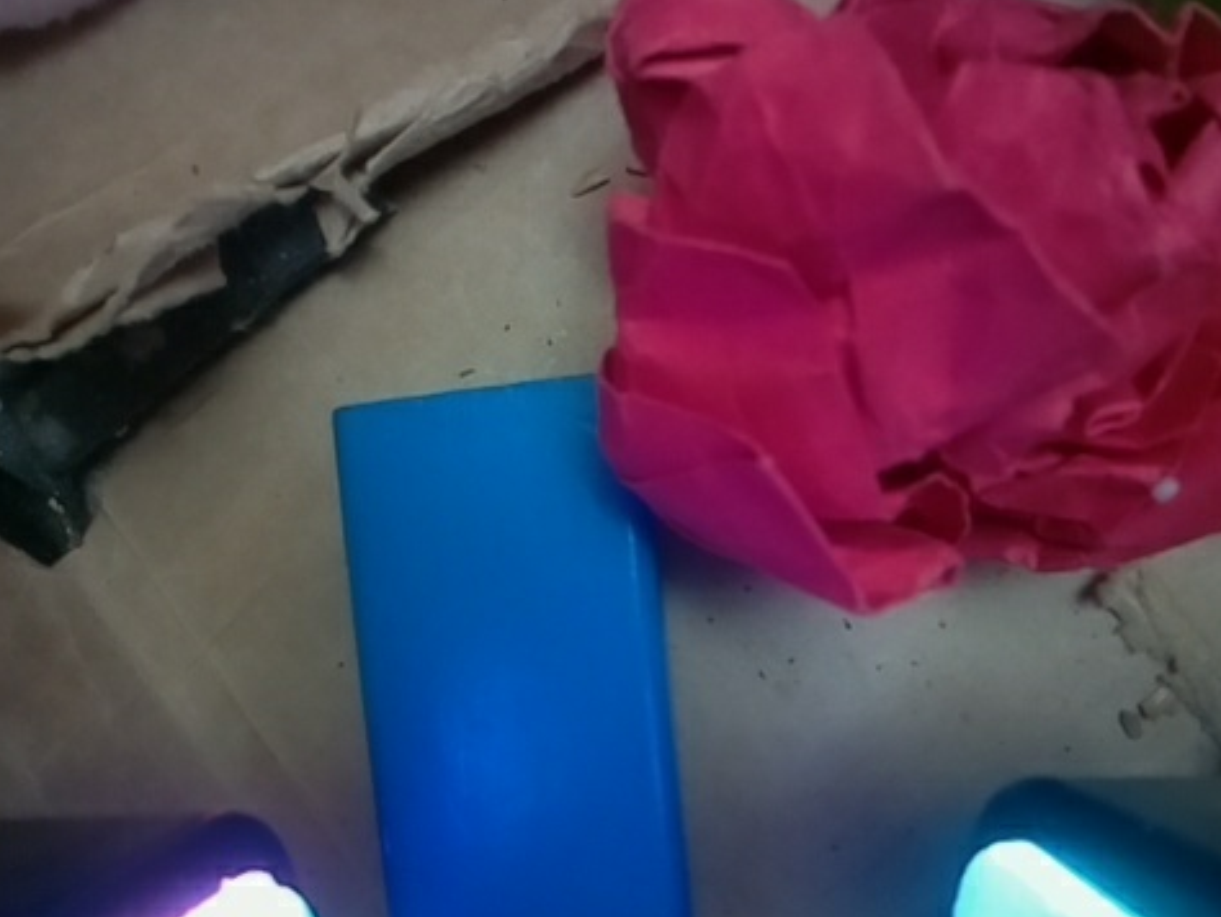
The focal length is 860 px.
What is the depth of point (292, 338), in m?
0.10
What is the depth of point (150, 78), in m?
0.10
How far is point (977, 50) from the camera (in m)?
0.06
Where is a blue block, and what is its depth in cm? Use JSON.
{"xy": [501, 549], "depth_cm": 8.2}
